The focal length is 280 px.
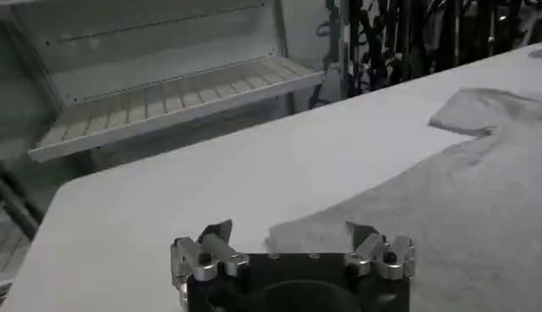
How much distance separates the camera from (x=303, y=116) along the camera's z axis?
55.8 cm

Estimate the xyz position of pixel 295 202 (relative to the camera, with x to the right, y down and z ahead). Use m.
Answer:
(0.030, 0.054, 0.356)

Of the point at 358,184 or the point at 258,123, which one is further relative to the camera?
the point at 258,123

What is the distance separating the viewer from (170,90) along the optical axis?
104.8 cm

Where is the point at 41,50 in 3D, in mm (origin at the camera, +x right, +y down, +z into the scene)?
(-782, -371, 944)

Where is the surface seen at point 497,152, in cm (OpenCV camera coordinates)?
(31.3, -1.0, 38.4)

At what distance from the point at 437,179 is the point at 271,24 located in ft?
3.44

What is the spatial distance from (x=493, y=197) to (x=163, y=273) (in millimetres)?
376

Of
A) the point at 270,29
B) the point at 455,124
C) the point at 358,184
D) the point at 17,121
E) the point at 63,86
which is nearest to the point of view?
the point at 358,184

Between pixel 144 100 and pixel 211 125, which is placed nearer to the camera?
pixel 144 100

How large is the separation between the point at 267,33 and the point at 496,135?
996 millimetres

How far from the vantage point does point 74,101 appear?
103.9cm

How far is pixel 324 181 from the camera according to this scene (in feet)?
1.25

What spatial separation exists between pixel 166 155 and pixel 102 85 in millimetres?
767

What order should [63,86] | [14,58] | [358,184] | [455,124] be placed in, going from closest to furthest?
[358,184] → [455,124] → [14,58] → [63,86]

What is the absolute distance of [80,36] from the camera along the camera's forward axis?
3.164 feet

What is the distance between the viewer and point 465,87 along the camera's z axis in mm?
564

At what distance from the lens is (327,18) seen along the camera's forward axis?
123.0cm

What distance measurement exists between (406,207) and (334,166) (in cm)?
11.5

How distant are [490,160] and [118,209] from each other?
1.678ft

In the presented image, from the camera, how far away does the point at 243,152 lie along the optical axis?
47.4 cm

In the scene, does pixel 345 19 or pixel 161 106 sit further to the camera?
pixel 161 106

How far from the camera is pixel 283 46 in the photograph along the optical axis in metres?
1.23
